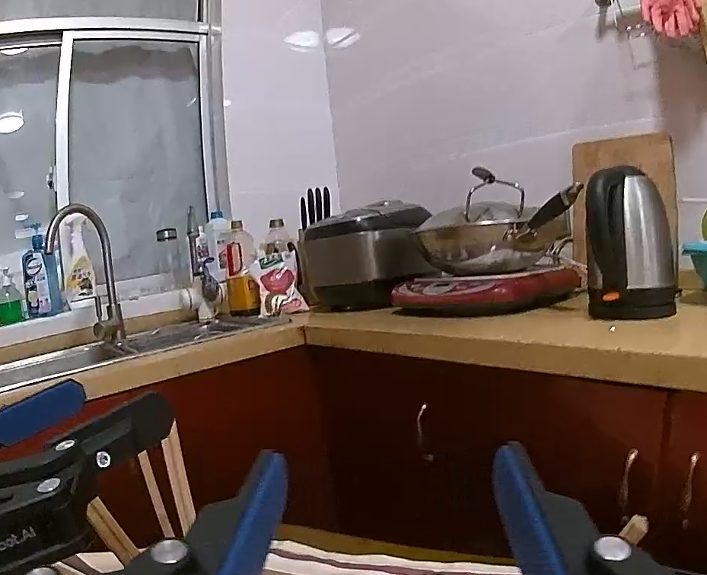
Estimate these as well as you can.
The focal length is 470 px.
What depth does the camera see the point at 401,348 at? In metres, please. About 0.74 metres.
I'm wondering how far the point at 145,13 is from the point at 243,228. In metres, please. About 1.05 metres.
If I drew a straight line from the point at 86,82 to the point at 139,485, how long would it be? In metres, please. About 1.37 metres.
